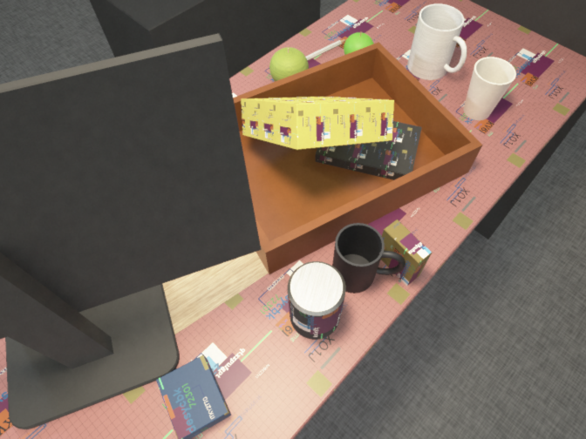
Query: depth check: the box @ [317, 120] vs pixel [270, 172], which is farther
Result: pixel [270, 172]
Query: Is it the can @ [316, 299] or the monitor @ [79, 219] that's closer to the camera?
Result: monitor
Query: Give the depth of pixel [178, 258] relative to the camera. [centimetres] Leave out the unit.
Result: 52.3
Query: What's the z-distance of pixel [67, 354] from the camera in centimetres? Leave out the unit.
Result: 56.4
